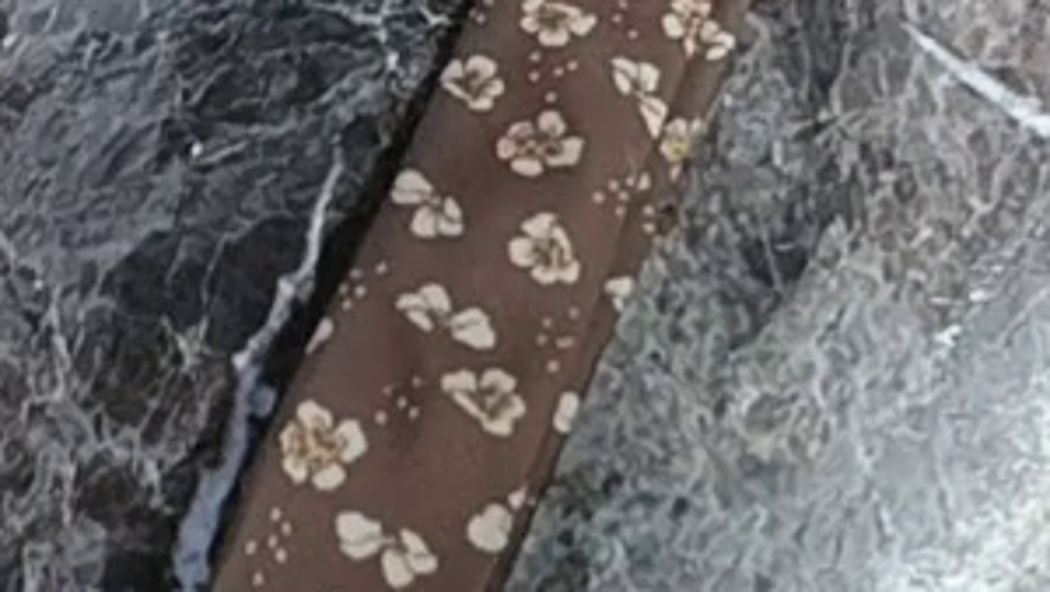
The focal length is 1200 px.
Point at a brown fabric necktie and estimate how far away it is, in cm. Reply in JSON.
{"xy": [400, 474], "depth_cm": 14.8}
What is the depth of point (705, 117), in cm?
18.5
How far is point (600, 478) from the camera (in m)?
0.172
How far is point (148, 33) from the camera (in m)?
0.178
